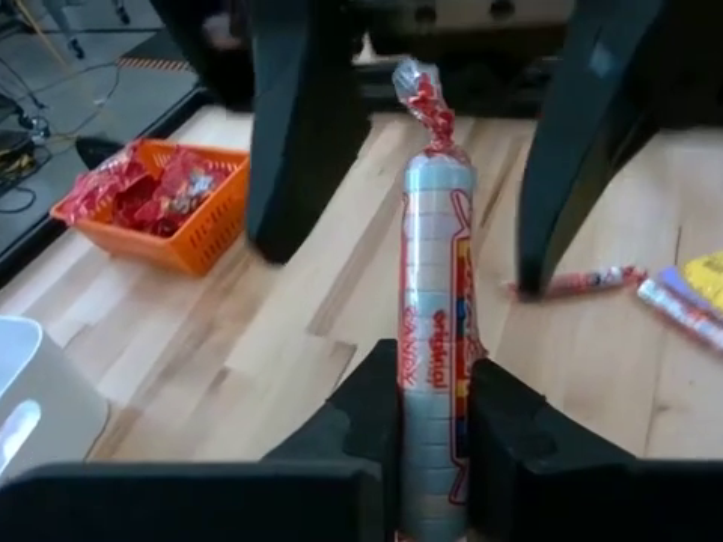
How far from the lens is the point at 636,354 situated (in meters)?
0.280

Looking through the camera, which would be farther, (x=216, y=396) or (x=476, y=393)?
(x=216, y=396)

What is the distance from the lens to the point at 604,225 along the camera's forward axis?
1.155ft

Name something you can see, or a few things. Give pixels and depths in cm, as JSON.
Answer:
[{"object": "candy stick", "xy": [431, 286], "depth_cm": 8.3}]

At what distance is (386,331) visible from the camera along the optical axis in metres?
0.331

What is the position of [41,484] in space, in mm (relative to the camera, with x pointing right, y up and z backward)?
(-23, -16, -36)

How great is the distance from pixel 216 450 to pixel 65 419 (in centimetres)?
9.3

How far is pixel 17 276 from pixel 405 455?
518 mm

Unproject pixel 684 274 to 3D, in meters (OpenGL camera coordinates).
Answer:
(0.202, -0.002, -0.298)

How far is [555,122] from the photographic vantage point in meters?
0.084

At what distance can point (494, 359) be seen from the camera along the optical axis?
0.299 meters

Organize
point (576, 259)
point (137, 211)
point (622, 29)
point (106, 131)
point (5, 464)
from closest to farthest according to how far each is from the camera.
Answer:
point (622, 29) < point (5, 464) < point (576, 259) < point (137, 211) < point (106, 131)

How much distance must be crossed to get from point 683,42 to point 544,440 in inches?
3.29

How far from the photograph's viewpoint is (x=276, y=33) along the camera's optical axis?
0.116 m

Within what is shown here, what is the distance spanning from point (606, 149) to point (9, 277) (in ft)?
1.759

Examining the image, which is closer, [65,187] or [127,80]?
[65,187]

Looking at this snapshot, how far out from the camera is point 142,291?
0.416 m

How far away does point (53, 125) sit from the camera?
9.798ft
